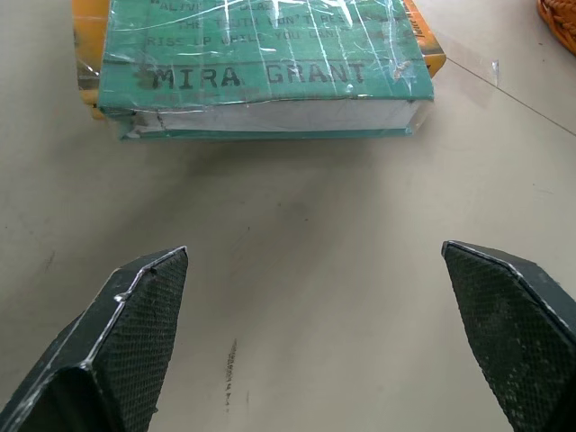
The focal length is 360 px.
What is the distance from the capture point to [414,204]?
18.7cm

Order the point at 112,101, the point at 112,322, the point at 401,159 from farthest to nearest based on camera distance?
the point at 401,159
the point at 112,101
the point at 112,322

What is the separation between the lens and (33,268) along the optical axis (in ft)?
0.472

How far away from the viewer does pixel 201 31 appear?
0.512ft

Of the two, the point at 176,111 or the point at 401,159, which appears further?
the point at 401,159

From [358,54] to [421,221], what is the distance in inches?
3.46

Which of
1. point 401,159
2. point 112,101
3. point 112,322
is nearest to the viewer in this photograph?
point 112,322

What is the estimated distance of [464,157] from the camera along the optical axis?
0.209 m

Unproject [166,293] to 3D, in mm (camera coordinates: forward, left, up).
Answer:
(84, 27, -18)

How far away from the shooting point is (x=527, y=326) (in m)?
0.066

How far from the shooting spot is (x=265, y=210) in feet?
0.560

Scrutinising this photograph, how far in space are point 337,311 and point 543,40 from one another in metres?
0.280

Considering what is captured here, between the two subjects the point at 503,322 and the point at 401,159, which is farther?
the point at 401,159

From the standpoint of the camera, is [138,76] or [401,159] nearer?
[138,76]

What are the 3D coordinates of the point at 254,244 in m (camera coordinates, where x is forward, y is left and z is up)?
(0.162, 0.013, -0.013)

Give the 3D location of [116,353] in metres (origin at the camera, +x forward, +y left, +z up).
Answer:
(0.062, 0.029, -0.024)

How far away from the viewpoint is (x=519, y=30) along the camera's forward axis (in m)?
0.275

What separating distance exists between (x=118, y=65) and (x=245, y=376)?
13.5 centimetres

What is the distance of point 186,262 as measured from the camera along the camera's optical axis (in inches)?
3.80

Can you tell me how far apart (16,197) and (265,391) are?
0.135 m

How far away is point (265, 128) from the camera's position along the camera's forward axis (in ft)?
0.528

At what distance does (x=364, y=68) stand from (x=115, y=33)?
4.32 inches

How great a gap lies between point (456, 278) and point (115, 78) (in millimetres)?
142
